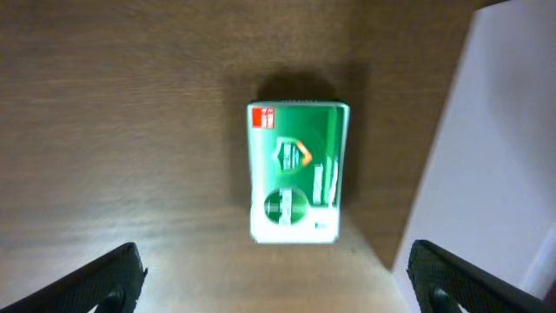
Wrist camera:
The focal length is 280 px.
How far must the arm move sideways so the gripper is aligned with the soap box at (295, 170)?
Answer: 1.0 cm to the right
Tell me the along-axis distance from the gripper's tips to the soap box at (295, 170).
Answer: 7.2 cm
